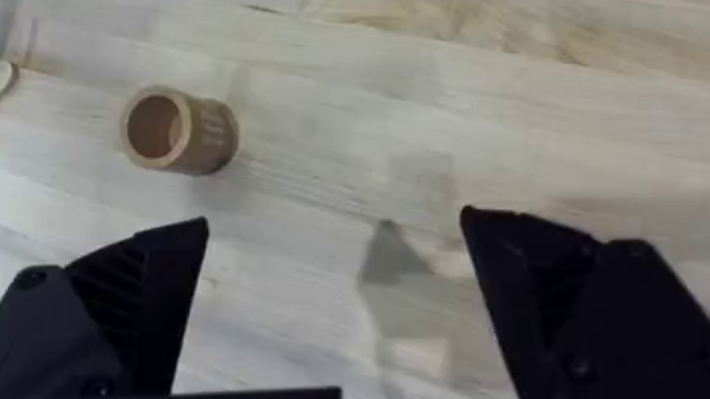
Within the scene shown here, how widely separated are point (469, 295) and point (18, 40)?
44.0 cm

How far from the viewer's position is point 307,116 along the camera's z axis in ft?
1.33

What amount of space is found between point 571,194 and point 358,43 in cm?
17.8

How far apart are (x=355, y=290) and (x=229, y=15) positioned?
0.23 metres

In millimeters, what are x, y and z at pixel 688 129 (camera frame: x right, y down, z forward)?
(201, -43, 344)

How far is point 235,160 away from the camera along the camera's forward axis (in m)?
0.42

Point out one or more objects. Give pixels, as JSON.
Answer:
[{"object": "container", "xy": [175, 131]}]

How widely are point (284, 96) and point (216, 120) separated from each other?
0.176ft

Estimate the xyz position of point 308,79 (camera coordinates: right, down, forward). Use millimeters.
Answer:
(-35, -89, 406)

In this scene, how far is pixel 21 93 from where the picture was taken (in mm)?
472

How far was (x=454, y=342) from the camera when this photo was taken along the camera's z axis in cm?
37.3

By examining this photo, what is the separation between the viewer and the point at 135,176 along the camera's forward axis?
439 mm

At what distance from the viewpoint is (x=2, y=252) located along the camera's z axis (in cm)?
46.8

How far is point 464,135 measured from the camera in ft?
1.24

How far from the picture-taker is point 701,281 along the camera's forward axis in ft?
1.11

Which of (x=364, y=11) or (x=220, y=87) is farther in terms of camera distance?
(x=220, y=87)

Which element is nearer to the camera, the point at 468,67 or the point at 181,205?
the point at 468,67

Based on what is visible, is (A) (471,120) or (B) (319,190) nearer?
(A) (471,120)
